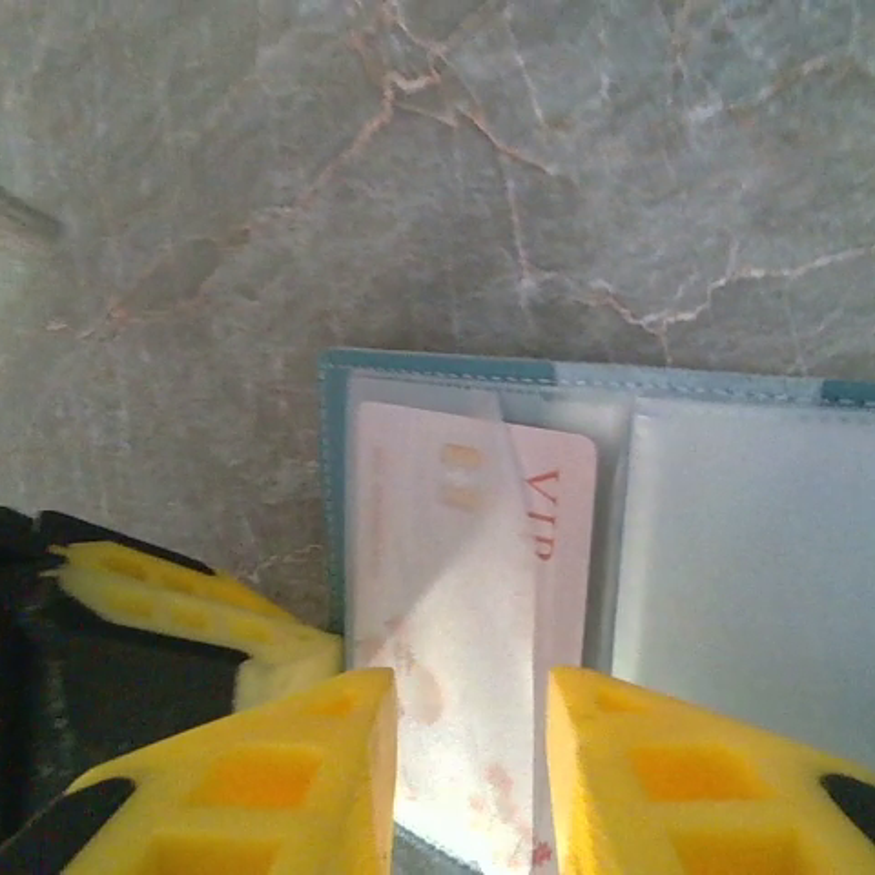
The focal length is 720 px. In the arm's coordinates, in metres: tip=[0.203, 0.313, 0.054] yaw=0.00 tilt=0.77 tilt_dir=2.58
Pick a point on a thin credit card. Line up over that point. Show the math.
Thin credit card: at (469, 509)
Going straight down, the gripper lands at: (612, 623)
Gap right in the picture ≈ -0.030 m
Gap up in the picture ≈ 0.017 m
Picture right, in the arm's axes = (cos(yaw), sin(yaw)) = (cos(0.00), sin(0.00)) = (1.000, 0.000)
Picture up, in the arm's axes = (-sin(yaw), cos(yaw)) = (0.000, 1.000)
Move = gap right × picture right + gap up × picture up = -0.030 × (1.000, 0.000) + 0.017 × (0.000, 1.000) = (-0.030, 0.017) m
New position = tip + move = (0.203, 0.313) + (-0.030, 0.017) = (0.173, 0.330) m
Distance to move = √((-0.030)² + 0.017²) = 0.034 m
Already lined up (within 0.02 m)? 0.034 ≥ 0.02, so no
